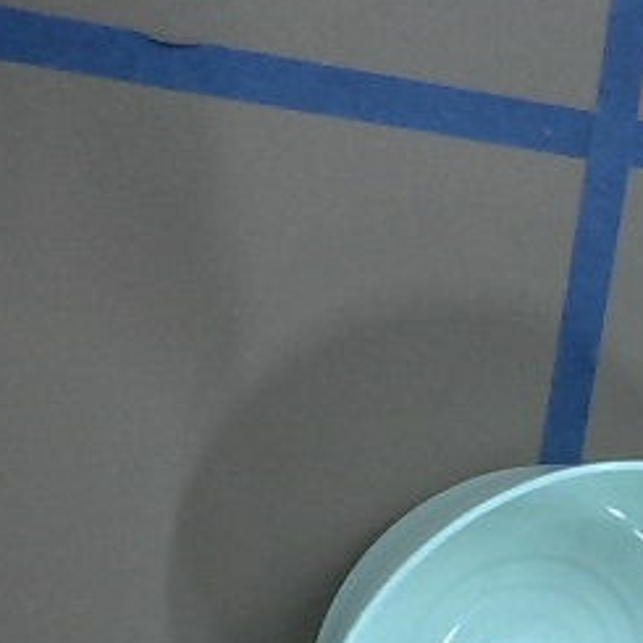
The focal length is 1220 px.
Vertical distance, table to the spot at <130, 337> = 0.0 inches
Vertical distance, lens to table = 9.6 inches
